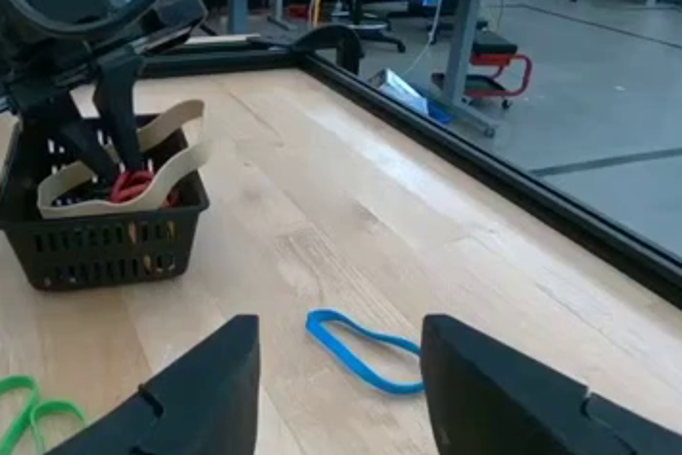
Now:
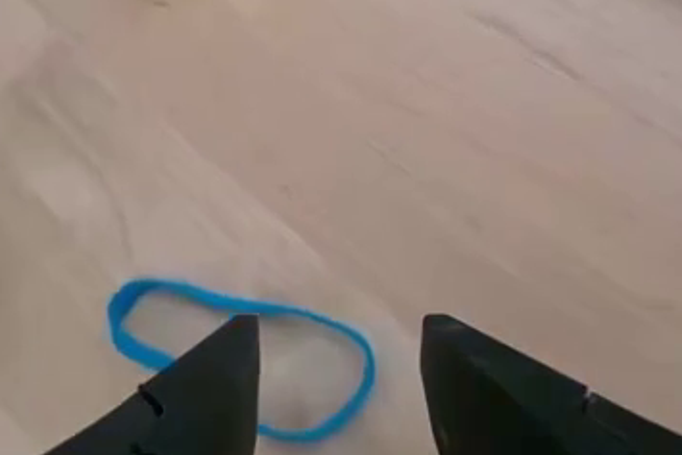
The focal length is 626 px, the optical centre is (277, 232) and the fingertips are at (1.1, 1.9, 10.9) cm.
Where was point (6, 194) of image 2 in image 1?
[267, 269]
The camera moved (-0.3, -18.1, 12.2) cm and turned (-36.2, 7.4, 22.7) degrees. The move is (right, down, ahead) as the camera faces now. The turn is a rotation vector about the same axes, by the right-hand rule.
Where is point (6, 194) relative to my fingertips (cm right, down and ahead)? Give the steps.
Same point in image 1: (267, 269)
Lens distortion: small
Without the rotation = (267, 269) rotated by (36.2, -7.4, -22.7) degrees = (103, -141)
Disparity in y = -141 − 194 = -335 px
Pixels from centre = -141 − 232 = -373 px
Depth = (focal length × move down − pixels from centre × move ahead) / disparity = (626 × (-18.1) − (-373) × 12.2) / (-335) = (-11330.6 − (-4550.6)) / (-335) = -6780 / (-335) = 20.2 cm
Right of the camera = (x − centre x) × depth / focal length = (6 − 277) × 20.2 / 626 = -8.7 cm
Down from the camera = (y − centre y) × depth / focal length = (194 − 232) × 20.2 / 626 = -1.2 cm
Offset = (right, down, depth) − fingertips = (-8.7, -1.2, 20.2) − (1.1, 1.9, 10.9) = (-9.8, -3.1, 9.3) cm
Would closing now pinch that exact spot? no
